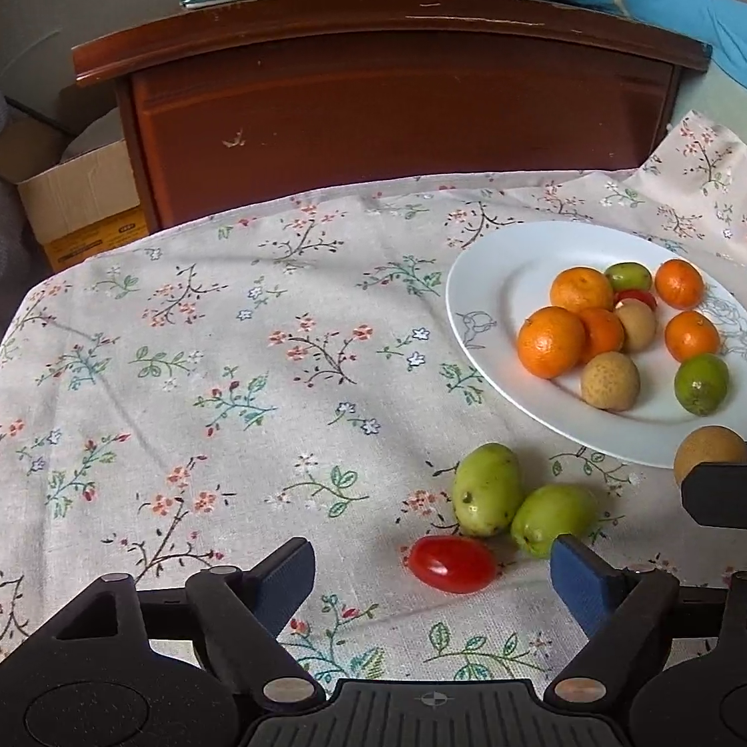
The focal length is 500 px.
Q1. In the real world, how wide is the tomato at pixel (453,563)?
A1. about 21 millimetres

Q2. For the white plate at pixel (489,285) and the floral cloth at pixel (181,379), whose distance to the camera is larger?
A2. the white plate

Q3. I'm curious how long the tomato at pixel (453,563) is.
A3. about 33 millimetres

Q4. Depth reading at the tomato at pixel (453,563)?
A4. about 168 millimetres

